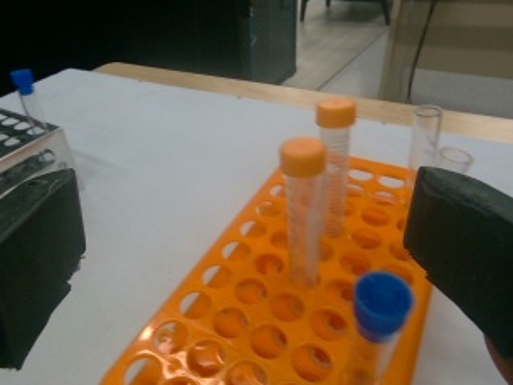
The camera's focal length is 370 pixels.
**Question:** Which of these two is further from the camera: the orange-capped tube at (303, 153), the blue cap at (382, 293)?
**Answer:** orange-capped tube

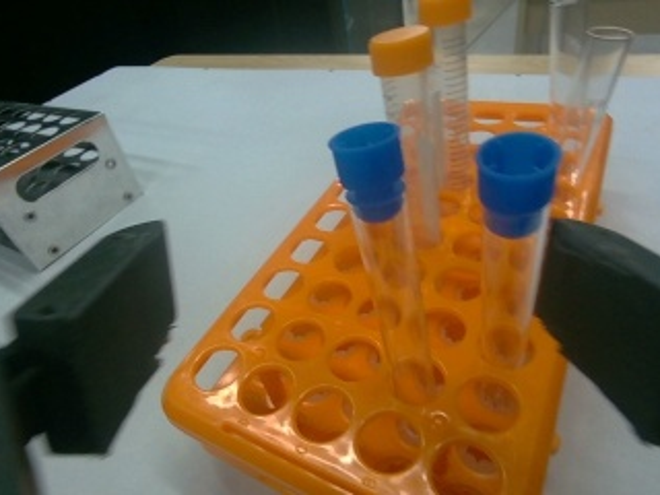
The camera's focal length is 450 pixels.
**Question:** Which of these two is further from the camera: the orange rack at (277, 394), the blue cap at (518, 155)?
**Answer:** orange rack

